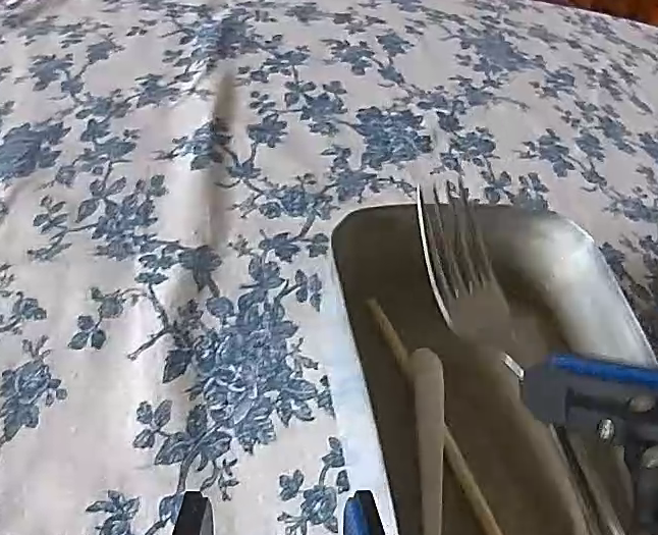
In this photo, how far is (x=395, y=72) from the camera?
0.458 meters

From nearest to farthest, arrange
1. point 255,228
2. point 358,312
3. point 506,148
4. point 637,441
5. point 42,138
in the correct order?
point 637,441
point 358,312
point 255,228
point 42,138
point 506,148

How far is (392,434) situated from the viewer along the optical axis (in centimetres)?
24.5

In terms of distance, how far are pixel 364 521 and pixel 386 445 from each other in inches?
5.35

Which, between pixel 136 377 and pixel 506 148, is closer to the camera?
pixel 136 377

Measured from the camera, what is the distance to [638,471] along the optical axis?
125mm

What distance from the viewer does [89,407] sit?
23.9 centimetres

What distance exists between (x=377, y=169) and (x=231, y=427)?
18.9 centimetres

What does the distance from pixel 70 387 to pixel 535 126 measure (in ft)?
1.161

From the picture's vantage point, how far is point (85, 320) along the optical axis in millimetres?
269

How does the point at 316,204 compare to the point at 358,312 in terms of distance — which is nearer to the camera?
the point at 358,312

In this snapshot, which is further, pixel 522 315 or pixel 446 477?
pixel 522 315

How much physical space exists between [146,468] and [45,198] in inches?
7.04

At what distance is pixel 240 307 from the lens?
0.285 m

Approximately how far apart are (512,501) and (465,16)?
474 millimetres

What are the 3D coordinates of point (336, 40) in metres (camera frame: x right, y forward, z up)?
(0.008, 0.486, 0.185)

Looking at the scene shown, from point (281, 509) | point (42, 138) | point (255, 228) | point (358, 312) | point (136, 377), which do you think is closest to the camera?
point (281, 509)

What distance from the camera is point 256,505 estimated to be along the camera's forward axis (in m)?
0.220

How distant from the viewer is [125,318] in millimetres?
274

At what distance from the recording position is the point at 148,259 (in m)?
0.295

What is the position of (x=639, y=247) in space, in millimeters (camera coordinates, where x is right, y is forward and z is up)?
(192, 355, 18)

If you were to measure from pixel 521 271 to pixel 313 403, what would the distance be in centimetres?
12.0

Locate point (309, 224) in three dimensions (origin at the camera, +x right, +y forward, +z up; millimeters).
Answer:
(-10, 328, 22)
